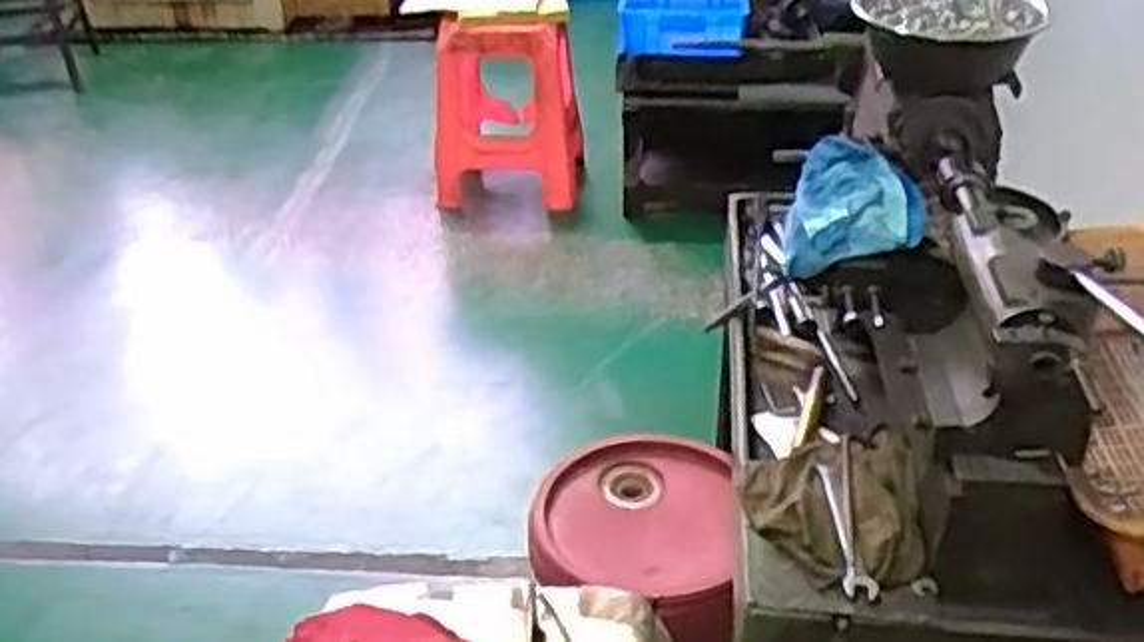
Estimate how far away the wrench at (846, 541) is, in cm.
87.2
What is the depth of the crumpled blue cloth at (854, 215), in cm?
97.0
